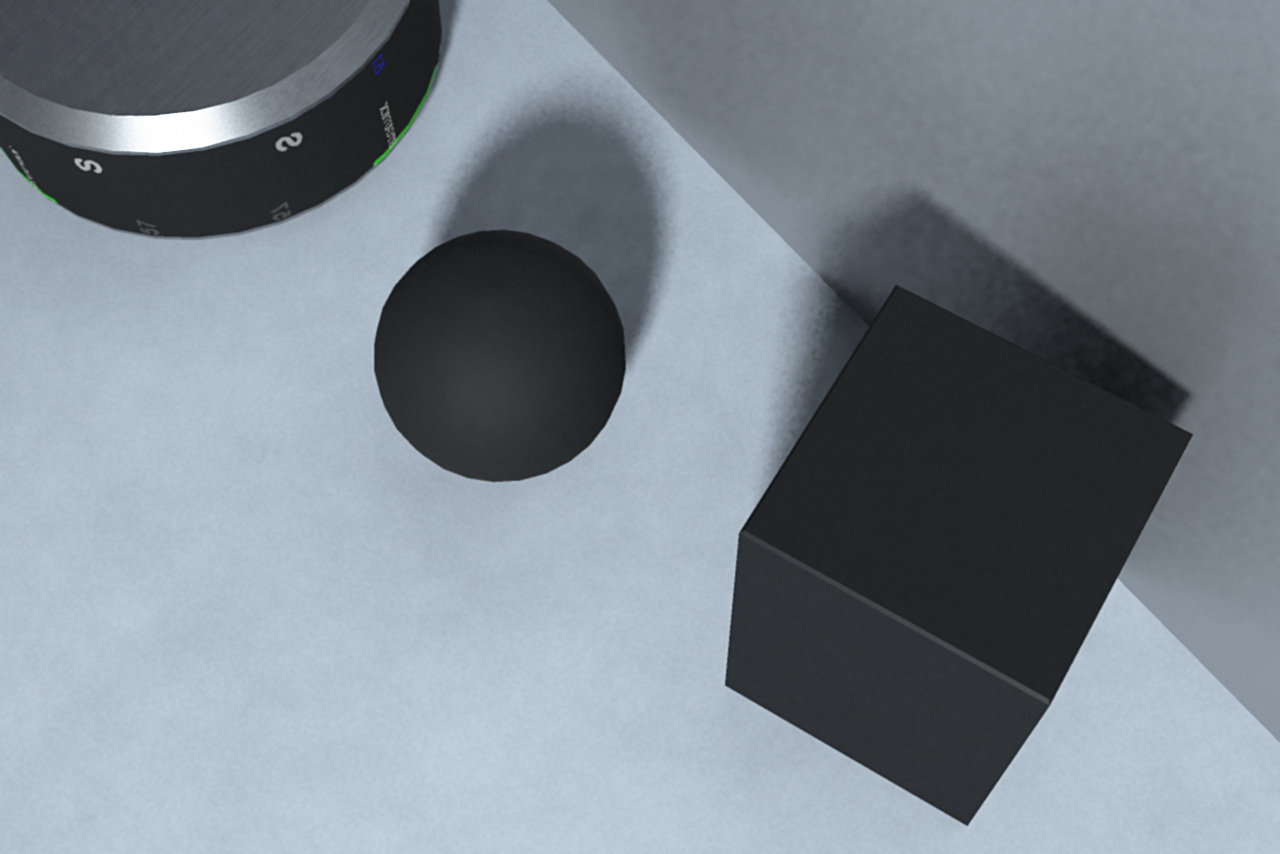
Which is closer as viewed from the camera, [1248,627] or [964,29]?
[964,29]

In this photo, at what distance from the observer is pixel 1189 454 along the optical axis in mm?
239

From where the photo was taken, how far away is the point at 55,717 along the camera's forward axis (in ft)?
0.896

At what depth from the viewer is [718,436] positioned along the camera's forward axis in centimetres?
29.2

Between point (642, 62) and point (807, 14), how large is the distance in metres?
0.065

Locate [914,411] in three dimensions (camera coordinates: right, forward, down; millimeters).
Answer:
(35, 222, -2)

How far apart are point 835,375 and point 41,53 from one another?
0.141 metres

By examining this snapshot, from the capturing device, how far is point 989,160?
23.6cm

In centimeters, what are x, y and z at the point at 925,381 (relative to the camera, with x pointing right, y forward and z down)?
(3.7, 22.4, -0.6)

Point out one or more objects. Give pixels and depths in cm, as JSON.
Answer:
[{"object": "ball", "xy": [499, 355], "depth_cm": 25.7}]

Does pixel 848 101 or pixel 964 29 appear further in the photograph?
pixel 848 101

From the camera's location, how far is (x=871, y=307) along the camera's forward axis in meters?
0.295

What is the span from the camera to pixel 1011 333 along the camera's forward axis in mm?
260

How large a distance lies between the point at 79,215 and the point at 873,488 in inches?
6.38

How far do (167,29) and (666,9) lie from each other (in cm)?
8.2

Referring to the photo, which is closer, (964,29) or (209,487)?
(964,29)

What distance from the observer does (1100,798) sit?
265mm

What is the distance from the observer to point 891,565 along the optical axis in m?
0.213
